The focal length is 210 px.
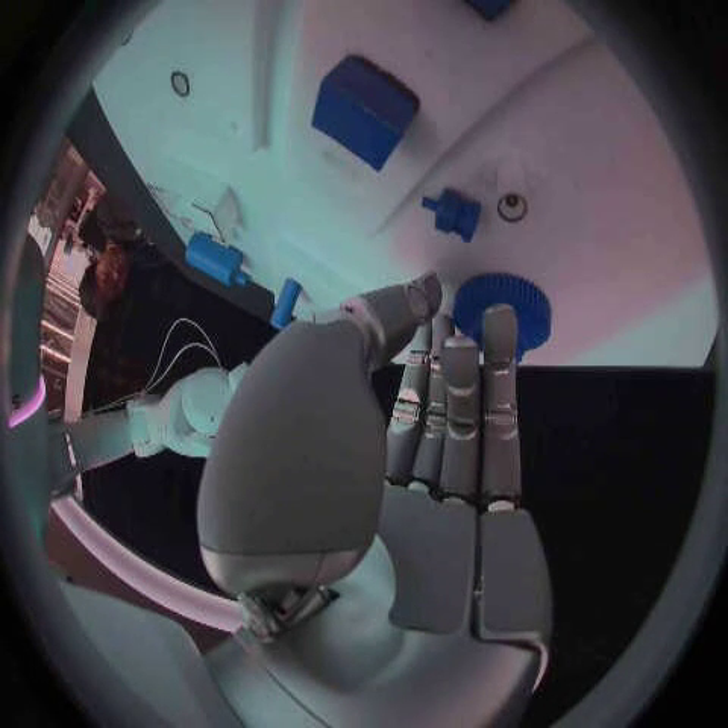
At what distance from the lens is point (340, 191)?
80mm

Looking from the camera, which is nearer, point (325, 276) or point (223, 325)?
point (325, 276)

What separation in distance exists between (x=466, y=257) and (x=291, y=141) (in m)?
0.090

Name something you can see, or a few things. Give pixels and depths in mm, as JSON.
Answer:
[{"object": "blue gear", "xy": [502, 288], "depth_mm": 84}]

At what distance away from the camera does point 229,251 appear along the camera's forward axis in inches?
6.80

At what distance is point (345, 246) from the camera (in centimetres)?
11.8

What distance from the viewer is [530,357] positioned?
13.0 cm

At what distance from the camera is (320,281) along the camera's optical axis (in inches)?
6.41

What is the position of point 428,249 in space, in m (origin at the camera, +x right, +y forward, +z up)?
(0.032, 0.096, 0.047)

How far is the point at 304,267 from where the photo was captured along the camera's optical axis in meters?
0.156

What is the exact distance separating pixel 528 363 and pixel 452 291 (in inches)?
3.59

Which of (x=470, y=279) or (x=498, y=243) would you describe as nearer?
(x=498, y=243)

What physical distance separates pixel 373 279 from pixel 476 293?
71 mm

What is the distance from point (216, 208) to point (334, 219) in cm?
8.1

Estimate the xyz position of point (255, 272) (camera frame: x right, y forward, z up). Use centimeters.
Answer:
(-13.3, 21.9, 9.0)

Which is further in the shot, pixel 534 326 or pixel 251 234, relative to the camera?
pixel 251 234

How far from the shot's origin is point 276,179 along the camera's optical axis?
3.34 inches

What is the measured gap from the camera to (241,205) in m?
0.113
